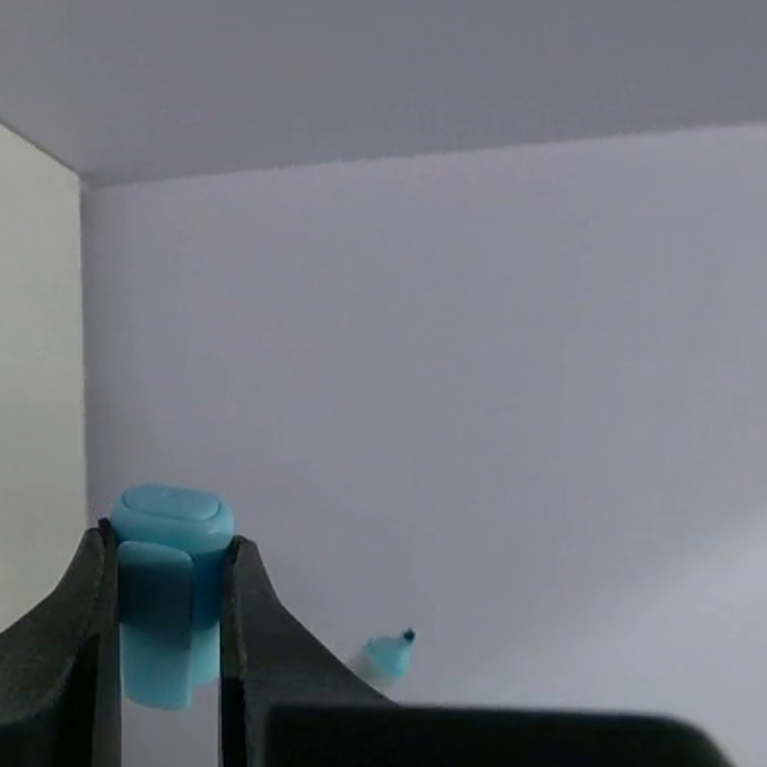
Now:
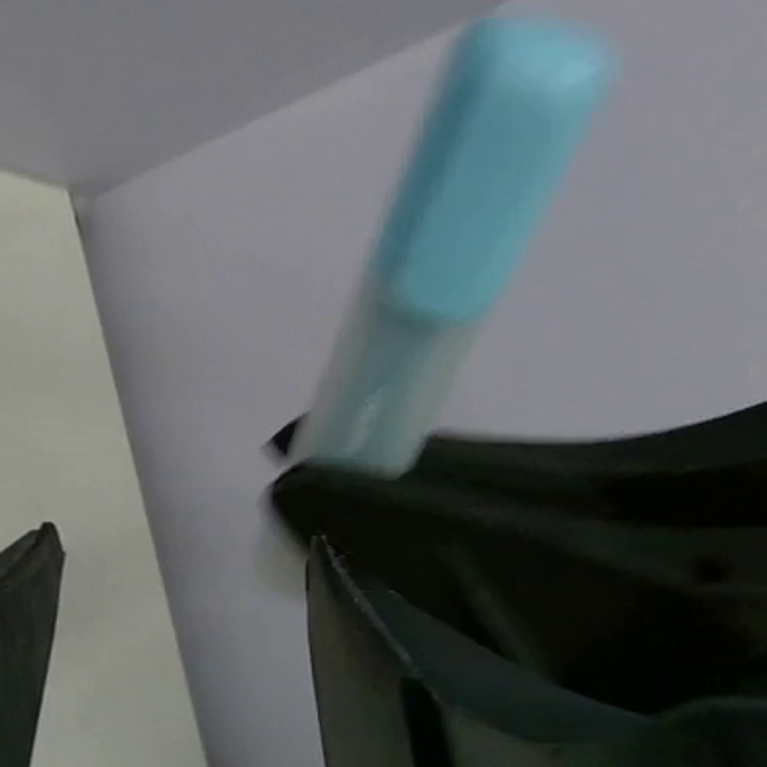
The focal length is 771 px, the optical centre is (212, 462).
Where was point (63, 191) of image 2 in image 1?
[74, 174]
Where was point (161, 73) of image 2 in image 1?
[215, 118]
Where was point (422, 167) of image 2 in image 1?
moved
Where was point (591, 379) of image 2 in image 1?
[484, 457]
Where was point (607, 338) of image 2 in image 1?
[503, 428]
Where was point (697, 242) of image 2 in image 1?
[582, 374]
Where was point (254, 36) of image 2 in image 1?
[301, 115]
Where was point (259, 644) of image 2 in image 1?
hidden
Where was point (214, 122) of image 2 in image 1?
[231, 162]
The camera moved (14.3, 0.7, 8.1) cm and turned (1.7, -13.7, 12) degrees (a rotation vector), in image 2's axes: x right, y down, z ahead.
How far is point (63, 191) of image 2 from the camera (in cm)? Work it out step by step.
Match in image 1: (74, 174)
Lens distortion: small
Corrected for the turn = (74, 174) rotated by (-1.7, 13.7, -12) degrees = (206, 221)
Parallax in x = 206 - 63 = 143 px
Pixels from centre = 206 - 212 = -6 px
Depth = (focal length * move right - pixels from centre * move ahead) / parallax = (771 * 14.3 - (-6) * 8.1) / 143 = (11025.3 - (-48.6)) / 143 = 11073.9 / 143 = 77.4 cm
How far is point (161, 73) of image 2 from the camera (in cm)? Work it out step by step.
Match in image 1: (215, 118)
Lens distortion: small
Corrected for the turn = (215, 118) rotated by (-1.7, 13.7, -12) degrees = (330, 126)
Parallax in x = 330 - 161 = 169 px
Pixels from centre = 330 - 212 = 118 px
Depth = (focal length * move right - pixels from centre * move ahead) / parallax = (771 * 14.3 - 118 * 8.1) / 169 = (11025.3 - 955.8) / 169 = 10069.5 / 169 = 59.6 cm
